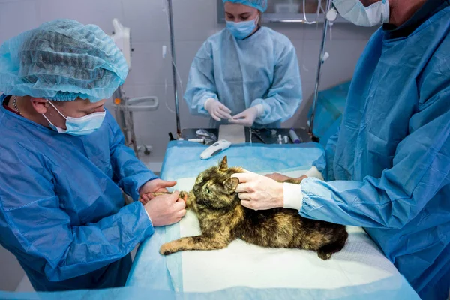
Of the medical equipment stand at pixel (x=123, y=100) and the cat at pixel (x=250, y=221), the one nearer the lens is the cat.
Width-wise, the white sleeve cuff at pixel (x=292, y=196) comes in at 66 mm.
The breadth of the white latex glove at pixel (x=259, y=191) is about 90 mm.
